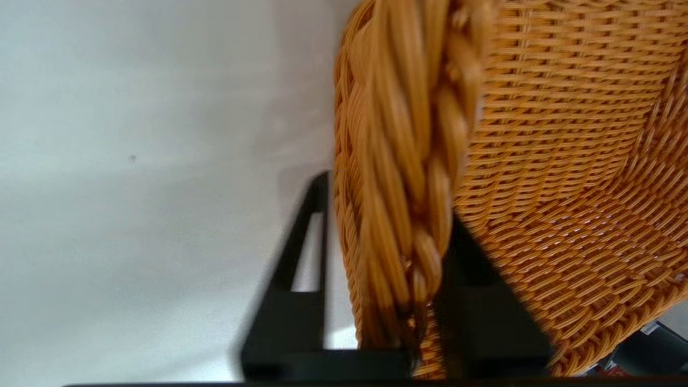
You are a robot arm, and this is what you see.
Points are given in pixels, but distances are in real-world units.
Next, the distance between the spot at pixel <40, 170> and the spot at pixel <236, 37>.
The 3D distance between the spot at pixel <40, 170> and the spot at pixel <236, 37> comes to 2.9 inches.

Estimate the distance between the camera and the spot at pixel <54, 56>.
In this image, the depth of the spot at pixel <54, 56> is roughly 3.7 inches.

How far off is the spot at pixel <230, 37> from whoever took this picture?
From the viewpoint of this photo, the spot at pixel <230, 37> is 4.4 inches away.

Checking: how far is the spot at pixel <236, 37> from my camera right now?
In this image, the depth of the spot at pixel <236, 37> is roughly 4.4 inches.

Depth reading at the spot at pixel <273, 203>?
The spot at pixel <273, 203> is at a depth of 5.9 inches.

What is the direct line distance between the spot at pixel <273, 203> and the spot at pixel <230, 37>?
The direct distance between the spot at pixel <273, 203> and the spot at pixel <230, 37> works out to 2.6 inches.

